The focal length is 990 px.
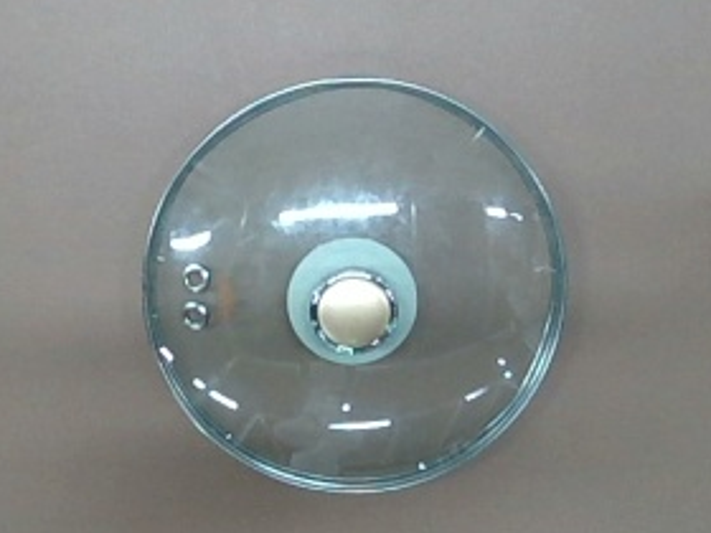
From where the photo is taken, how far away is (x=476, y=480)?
1.927ft

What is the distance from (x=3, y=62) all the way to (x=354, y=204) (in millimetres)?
211

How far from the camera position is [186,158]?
54.7 centimetres

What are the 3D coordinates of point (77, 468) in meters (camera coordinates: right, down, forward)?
(-0.166, 0.120, 0.572)

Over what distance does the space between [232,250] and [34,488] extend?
18.8cm

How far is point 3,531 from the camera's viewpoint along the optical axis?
0.575m

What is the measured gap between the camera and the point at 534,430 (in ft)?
1.916

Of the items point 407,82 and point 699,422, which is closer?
point 407,82

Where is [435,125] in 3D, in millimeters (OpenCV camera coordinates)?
(43, -78, 552)

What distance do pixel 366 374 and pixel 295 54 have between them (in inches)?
7.32

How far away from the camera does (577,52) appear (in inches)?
21.65

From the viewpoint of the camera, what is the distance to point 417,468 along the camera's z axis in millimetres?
578

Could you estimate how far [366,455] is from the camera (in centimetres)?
57.9

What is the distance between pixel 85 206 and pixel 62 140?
39 mm

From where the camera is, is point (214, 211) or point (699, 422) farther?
point (699, 422)

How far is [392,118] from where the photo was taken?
55.0cm

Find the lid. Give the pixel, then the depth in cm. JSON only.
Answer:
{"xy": [460, 232], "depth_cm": 56.3}

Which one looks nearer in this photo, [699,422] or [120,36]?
[120,36]
